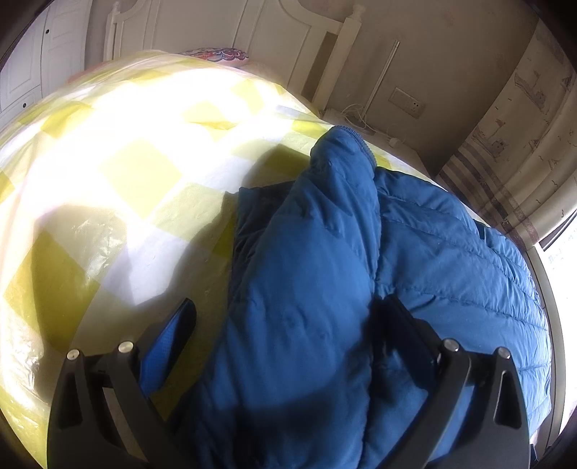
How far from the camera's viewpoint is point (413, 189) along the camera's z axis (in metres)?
0.181

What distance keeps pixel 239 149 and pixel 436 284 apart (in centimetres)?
21.7

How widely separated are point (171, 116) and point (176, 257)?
0.143 metres

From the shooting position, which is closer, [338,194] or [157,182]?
[338,194]

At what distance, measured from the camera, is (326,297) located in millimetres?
90

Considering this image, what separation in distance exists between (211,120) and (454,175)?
0.920m

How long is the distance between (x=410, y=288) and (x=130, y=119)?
0.250 meters

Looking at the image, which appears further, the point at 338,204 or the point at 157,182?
the point at 157,182

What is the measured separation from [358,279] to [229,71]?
341 mm

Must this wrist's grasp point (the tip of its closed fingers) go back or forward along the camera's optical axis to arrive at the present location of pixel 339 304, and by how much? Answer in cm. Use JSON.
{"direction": "back", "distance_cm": 3.8}

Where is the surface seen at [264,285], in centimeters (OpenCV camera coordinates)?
(-0.9, 1.9, 8.8)

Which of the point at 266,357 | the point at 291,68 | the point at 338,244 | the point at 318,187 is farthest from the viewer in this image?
the point at 291,68

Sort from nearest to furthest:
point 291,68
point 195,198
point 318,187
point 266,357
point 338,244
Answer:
1. point 266,357
2. point 338,244
3. point 318,187
4. point 195,198
5. point 291,68

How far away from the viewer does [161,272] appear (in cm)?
11.8

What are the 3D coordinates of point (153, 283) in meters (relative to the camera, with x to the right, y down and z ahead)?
(-0.079, 0.027, 0.112)

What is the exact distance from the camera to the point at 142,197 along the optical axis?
0.132 m

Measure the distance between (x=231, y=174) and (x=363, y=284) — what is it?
0.472 ft

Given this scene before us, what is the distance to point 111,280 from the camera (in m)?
0.101

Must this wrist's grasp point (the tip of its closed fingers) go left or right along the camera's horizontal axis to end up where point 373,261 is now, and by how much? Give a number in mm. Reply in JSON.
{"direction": "right", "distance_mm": 49}

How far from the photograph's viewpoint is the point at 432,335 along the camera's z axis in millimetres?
67

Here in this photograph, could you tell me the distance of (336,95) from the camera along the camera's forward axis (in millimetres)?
873

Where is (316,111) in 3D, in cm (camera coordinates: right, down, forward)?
(11.9, -53.2, 82.8)

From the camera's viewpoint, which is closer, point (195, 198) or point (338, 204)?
point (338, 204)

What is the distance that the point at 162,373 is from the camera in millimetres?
65

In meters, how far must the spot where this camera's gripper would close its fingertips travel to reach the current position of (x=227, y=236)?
0.058

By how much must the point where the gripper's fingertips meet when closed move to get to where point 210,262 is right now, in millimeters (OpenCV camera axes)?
(-49, -19, 4)

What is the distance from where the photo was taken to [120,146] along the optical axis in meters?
0.123
